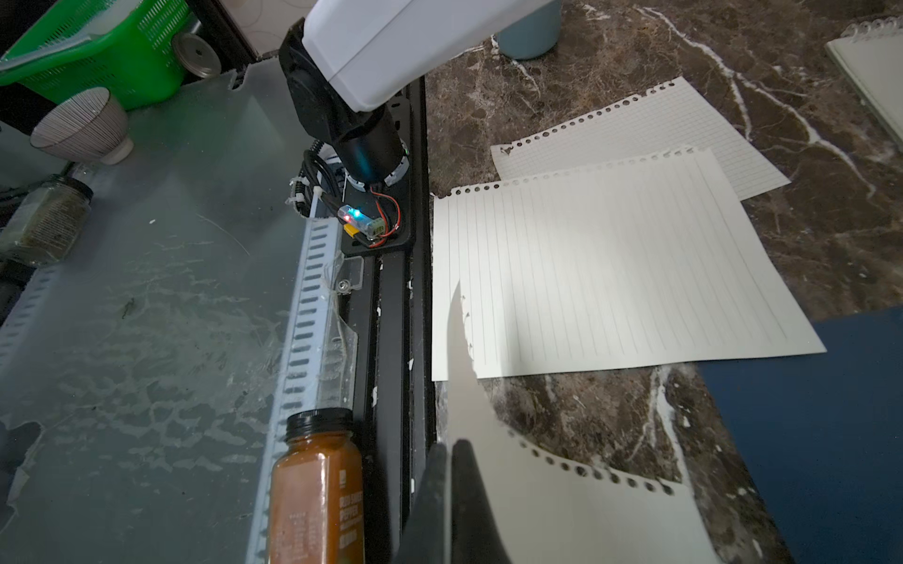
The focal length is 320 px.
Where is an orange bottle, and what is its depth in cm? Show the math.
Position in the image: (318, 492)
Edge pixels: (270, 485), (363, 485)
Span in pixels = 363 − 270 = 93 px
Physical span ≈ 5.3 cm
Distance = focal length × physical span / span in pixels = 320 × 5.3 / 93 = 18.2 cm
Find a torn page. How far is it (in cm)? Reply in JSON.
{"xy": [563, 499], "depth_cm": 19.2}
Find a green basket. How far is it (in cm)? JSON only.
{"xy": [97, 48], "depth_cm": 40.4}
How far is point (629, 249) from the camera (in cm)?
25.4
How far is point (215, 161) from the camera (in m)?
0.411
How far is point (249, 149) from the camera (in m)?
0.408
